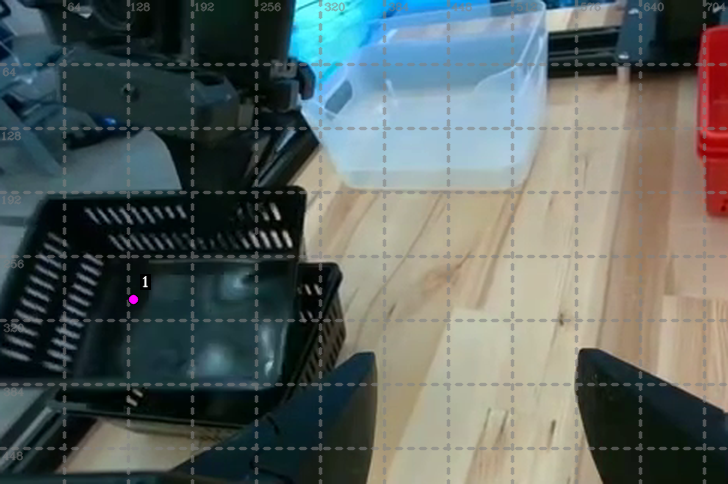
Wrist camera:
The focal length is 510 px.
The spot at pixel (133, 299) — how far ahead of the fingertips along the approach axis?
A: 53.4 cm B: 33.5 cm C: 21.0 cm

C

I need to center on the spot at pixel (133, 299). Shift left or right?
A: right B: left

B

